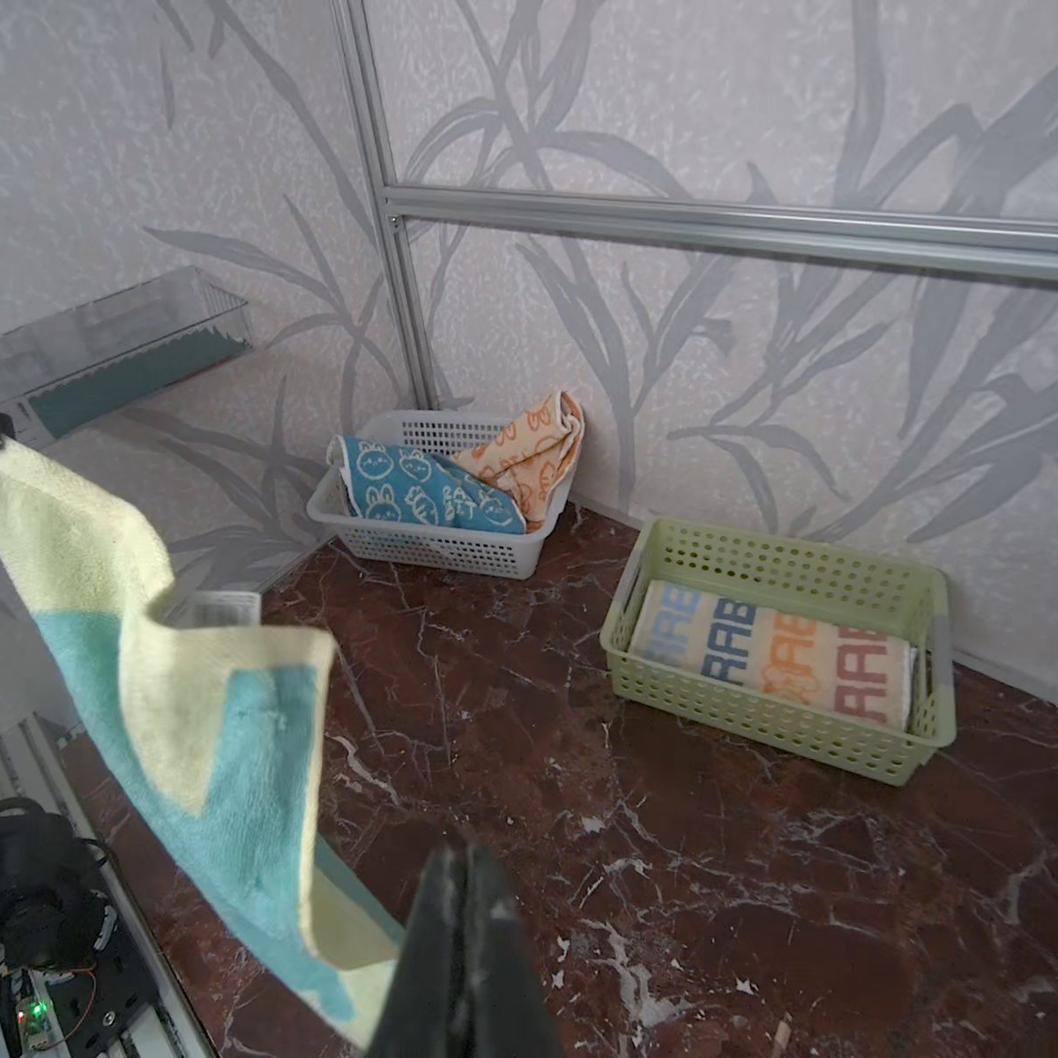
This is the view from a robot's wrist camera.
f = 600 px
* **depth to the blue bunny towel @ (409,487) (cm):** 82
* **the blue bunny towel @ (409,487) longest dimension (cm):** 25
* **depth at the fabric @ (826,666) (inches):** 24
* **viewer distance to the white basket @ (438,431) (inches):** 38
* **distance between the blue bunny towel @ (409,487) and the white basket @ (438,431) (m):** 0.18
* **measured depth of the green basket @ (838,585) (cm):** 67
